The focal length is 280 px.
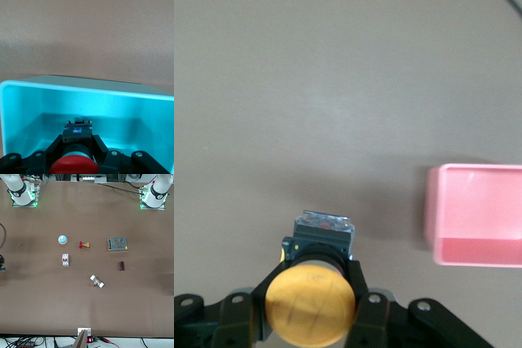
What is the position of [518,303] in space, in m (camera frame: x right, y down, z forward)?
(0.228, 0.174, 0.380)

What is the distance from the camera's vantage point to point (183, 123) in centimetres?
35.7

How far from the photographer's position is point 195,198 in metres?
0.365

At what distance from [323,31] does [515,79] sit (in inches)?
9.71

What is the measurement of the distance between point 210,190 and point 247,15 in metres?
0.228

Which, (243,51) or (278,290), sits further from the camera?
(243,51)

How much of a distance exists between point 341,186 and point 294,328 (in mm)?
255

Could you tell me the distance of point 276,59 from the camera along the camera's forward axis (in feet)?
1.151

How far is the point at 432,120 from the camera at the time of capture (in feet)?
1.177

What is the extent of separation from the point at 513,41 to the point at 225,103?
1.212ft

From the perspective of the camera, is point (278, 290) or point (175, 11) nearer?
point (278, 290)

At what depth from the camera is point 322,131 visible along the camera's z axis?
359 mm

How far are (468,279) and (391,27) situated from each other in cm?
34.2

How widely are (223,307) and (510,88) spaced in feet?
1.276

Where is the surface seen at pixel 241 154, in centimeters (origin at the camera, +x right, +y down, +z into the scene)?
(-13.8, -2.5, 36.1)

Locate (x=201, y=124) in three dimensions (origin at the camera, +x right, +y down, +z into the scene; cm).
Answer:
(-19.0, -6.4, 35.7)

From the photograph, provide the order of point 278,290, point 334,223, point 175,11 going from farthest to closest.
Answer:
point 175,11
point 334,223
point 278,290

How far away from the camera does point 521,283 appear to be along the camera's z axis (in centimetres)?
37.8

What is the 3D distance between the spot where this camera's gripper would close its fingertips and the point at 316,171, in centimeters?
21.2

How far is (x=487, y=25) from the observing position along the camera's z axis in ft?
1.146

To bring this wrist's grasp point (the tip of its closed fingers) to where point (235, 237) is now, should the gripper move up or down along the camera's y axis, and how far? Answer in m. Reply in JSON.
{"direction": "down", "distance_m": 0.026}

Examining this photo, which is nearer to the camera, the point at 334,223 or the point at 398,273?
the point at 334,223

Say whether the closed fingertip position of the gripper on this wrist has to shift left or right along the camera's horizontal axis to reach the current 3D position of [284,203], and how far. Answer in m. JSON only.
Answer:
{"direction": "left", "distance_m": 0.068}

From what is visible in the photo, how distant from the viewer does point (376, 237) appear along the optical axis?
1.219 ft

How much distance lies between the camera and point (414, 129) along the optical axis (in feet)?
1.180

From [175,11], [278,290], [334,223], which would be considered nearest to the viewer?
[278,290]

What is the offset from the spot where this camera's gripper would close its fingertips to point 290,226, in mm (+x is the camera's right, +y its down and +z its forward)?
(-59, 9, 206)
